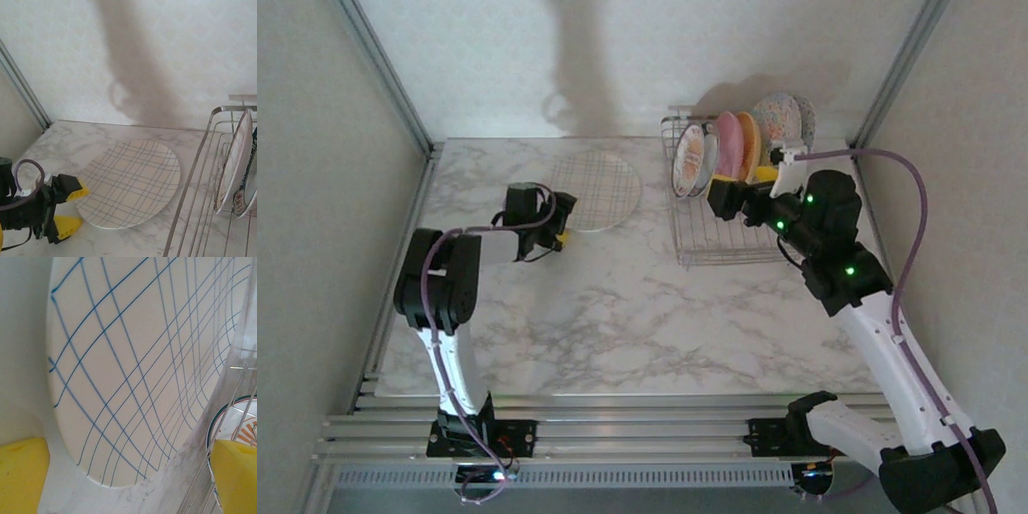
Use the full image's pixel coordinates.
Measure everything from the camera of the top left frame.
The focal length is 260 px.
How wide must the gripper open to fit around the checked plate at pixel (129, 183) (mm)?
About 247 millimeters

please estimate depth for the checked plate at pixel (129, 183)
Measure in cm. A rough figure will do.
About 60 centimeters

